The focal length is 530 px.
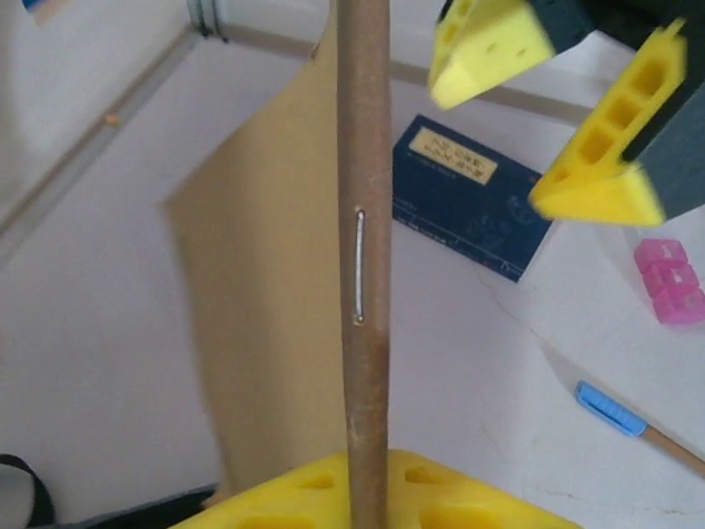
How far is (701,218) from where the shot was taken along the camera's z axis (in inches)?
21.96

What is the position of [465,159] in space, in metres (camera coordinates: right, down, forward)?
(0.121, -0.112, 0.567)

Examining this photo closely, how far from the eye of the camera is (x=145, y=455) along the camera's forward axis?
377mm

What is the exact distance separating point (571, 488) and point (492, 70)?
304 mm

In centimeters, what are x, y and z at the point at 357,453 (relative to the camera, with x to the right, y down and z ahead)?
(0.1, 2.3, 6.3)

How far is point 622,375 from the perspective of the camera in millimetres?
439

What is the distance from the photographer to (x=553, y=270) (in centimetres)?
50.3

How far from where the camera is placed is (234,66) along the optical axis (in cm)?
66.9

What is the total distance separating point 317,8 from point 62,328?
51.1cm

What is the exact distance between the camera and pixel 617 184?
6.25 inches

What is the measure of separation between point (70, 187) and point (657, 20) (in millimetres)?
519

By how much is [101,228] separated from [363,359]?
19.70 inches

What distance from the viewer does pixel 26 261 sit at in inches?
18.65

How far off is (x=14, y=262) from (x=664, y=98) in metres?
0.51

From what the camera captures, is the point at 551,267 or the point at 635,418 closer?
the point at 635,418

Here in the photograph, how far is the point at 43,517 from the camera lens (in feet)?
1.13

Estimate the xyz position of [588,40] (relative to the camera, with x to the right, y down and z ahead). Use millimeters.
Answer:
(286, -270, 638)

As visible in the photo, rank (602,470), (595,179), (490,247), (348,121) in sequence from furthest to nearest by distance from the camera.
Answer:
(490,247)
(602,470)
(595,179)
(348,121)

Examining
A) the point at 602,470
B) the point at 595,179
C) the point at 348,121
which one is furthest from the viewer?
the point at 602,470

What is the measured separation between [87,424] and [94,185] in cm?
25.2

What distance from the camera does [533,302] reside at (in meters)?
0.48

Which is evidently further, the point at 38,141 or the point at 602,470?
the point at 38,141

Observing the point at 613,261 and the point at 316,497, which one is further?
the point at 613,261
